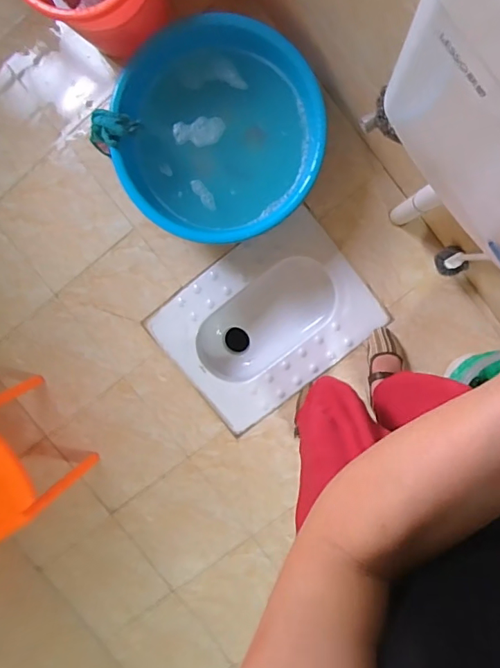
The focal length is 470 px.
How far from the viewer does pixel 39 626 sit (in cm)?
128.5

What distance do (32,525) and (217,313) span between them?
0.734 meters

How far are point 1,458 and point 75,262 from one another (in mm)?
542

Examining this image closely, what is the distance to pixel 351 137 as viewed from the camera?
117.5 centimetres

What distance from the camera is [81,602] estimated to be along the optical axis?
1374 mm

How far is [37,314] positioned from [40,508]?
52.5 centimetres

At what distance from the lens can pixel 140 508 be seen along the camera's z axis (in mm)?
1392

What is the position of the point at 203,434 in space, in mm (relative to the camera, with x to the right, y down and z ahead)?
(-131, 287, 1352)

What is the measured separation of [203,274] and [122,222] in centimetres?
27.5

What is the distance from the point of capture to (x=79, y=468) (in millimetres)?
1332

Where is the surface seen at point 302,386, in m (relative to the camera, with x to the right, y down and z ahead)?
(0.147, 0.144, 1.298)

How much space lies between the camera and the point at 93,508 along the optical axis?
1.364 meters

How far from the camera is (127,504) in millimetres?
1414

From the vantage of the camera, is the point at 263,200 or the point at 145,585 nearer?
the point at 263,200

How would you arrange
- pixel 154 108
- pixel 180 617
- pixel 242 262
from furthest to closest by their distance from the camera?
1. pixel 180 617
2. pixel 242 262
3. pixel 154 108

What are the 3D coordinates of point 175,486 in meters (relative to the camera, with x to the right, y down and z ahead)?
(-0.208, 0.429, 1.346)

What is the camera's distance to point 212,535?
1354 millimetres

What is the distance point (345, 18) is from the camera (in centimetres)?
82.1

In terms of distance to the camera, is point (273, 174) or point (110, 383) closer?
point (273, 174)

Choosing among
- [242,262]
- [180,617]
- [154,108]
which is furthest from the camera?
[180,617]

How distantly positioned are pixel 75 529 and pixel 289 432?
2.171 ft

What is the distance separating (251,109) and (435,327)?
0.730 meters

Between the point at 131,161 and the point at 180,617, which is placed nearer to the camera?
the point at 131,161
